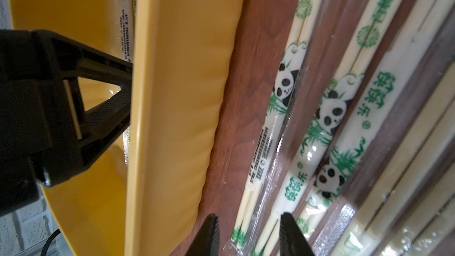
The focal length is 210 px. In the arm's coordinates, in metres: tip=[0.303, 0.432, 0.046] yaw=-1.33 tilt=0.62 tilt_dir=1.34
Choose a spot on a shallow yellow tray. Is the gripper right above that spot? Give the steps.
Shallow yellow tray: pixel (103, 237)
Going straight down, the gripper lands at: (284, 195)
Gap right in the picture ≈ -0.138 m
Gap up in the picture ≈ -0.062 m
Picture right, in the arm's axes = (cos(yaw), sin(yaw)) = (cos(-1.33), sin(-1.33)) = (0.238, -0.971)
Picture up, in the arm's axes = (-sin(yaw), cos(yaw)) = (0.971, 0.238)
Move = gap right × picture right + gap up × picture up = -0.138 × (0.238, -0.971) + (-0.062) × (0.971, 0.238) = (-0.093, 0.119) m
Target = tip + move = (0.303, 0.432) + (-0.093, 0.119) = (0.210, 0.551) m
Distance to move = √((-0.093)² + 0.119²) = 0.151 m
Lined up (within 0.02 m)? 0.151 ≥ 0.02, so no
